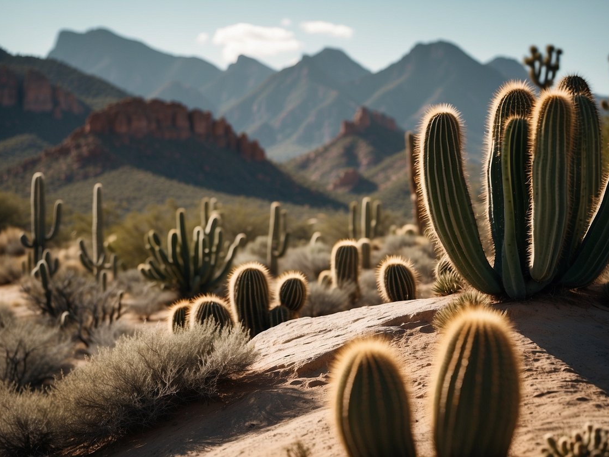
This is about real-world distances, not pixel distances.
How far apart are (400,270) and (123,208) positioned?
33.6 meters

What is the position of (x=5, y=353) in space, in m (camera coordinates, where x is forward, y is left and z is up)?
(8.94, 4.85, -2.03)

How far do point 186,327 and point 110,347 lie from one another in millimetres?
946

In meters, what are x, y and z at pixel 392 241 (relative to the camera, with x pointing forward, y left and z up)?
(17.73, -2.82, -0.43)

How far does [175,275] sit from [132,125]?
166 feet

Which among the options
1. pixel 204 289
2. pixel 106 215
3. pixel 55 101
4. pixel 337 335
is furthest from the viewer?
pixel 55 101

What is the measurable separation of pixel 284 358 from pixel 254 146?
207 ft

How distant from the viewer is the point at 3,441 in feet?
17.0

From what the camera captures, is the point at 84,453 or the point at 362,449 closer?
the point at 362,449

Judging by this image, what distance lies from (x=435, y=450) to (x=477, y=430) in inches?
10.7

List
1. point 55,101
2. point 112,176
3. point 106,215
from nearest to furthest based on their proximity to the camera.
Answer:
point 106,215
point 112,176
point 55,101

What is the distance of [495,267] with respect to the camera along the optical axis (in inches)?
212

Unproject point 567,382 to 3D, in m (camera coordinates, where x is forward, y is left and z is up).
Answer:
(3.77, -1.77, -1.04)

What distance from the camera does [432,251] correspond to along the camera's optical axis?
15.8 meters

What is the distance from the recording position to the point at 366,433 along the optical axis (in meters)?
2.94

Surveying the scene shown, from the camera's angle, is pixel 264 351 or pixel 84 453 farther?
pixel 264 351

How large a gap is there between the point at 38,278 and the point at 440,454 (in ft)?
41.2

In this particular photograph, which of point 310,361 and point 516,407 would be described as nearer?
point 516,407

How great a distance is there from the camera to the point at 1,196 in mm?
28519

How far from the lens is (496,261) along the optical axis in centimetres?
539

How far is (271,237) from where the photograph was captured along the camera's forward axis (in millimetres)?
15815

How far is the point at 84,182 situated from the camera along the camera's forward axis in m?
47.3

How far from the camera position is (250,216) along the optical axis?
2475 centimetres
